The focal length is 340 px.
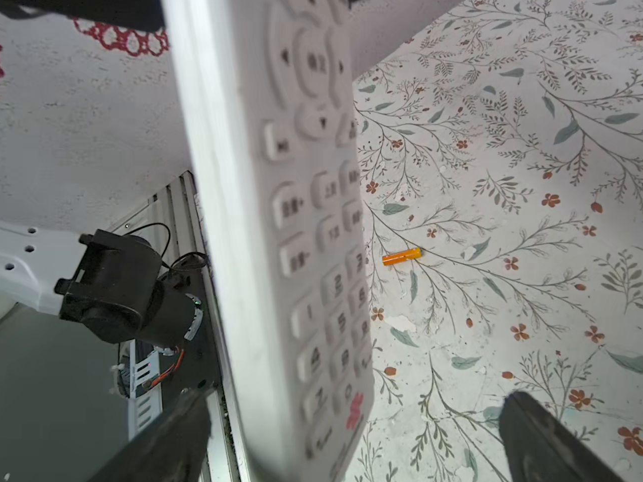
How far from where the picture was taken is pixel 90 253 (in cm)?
34.9

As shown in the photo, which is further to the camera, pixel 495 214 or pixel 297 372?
pixel 495 214

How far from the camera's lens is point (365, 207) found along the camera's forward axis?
1.409 feet

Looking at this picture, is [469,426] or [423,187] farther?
[423,187]

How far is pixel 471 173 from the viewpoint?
0.381m

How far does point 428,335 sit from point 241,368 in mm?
279

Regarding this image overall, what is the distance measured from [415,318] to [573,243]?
163 millimetres

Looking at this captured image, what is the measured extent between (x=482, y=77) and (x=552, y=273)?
297 millimetres

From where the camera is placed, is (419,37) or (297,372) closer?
(297,372)

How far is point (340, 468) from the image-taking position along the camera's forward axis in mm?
91

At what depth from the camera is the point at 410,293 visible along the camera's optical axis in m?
0.345

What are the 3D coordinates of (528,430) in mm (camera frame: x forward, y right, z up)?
(79, 50, -43)

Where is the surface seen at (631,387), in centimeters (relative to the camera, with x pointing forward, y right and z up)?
(23.2, 22.8, -10.1)

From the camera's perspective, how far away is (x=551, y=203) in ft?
1.053

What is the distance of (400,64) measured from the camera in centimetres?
55.0

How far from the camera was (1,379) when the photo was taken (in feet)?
1.901

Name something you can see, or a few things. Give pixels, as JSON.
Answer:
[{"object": "remote control", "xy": [296, 218]}]

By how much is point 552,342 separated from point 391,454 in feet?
0.524
